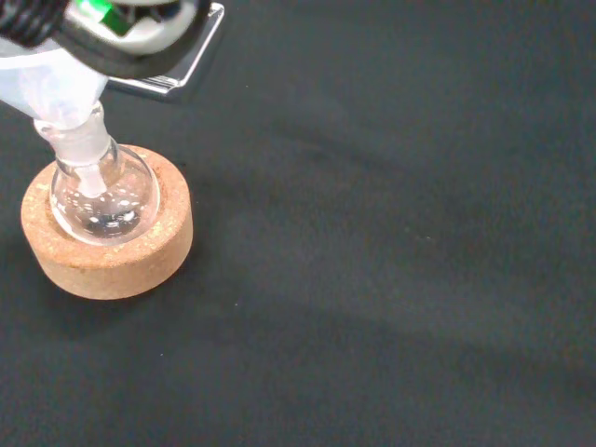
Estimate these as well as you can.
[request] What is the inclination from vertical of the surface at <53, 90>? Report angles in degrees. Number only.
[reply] 24
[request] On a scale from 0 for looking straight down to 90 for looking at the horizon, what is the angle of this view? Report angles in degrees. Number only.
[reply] 37
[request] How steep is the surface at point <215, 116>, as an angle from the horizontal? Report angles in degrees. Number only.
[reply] 0
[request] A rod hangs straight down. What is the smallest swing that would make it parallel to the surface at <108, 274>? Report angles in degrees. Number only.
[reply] 3
